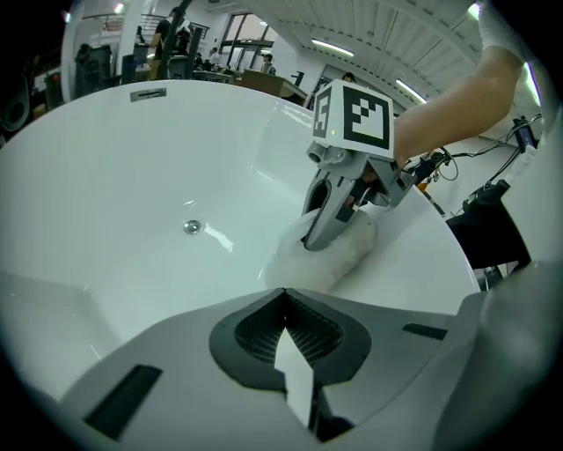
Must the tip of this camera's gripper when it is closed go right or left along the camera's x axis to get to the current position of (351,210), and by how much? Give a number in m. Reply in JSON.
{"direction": "right", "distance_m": 0.074}

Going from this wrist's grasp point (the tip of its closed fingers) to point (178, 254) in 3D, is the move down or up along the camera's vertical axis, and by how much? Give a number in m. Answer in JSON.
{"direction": "down", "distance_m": 0.046}

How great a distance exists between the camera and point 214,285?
362 millimetres

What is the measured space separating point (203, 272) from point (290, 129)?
841mm

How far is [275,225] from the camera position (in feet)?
1.982

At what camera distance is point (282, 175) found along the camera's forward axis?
80.4cm

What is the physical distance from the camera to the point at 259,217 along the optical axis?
0.599m

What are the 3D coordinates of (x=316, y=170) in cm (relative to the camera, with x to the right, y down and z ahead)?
(19.6, -32.2, 74.9)

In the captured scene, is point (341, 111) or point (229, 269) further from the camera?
point (229, 269)

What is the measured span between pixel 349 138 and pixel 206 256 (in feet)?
1.578

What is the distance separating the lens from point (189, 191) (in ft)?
1.565

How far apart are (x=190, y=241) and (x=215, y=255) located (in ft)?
0.345

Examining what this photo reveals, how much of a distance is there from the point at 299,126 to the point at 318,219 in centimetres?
76.9

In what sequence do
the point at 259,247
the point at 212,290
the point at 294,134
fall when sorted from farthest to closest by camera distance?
the point at 294,134 > the point at 259,247 > the point at 212,290

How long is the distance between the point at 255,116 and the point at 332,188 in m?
0.739

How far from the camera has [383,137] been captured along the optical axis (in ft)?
0.320

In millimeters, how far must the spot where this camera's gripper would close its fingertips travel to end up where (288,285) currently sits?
60

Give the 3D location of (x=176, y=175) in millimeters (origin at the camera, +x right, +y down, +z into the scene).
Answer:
(-389, -177, 391)

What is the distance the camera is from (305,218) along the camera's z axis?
0.180 meters

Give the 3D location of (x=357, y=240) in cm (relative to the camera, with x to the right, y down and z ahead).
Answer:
(9.5, 2.1, 15.8)

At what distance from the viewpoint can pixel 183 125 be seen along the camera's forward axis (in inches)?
12.49

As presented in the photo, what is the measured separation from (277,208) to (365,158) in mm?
580

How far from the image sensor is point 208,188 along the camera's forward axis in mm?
561

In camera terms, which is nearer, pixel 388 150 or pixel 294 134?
pixel 388 150

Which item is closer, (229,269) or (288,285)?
(288,285)

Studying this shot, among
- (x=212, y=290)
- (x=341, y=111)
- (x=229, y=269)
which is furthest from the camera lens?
(x=229, y=269)

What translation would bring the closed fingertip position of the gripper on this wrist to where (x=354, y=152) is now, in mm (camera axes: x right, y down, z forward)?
(68, -129, 11)
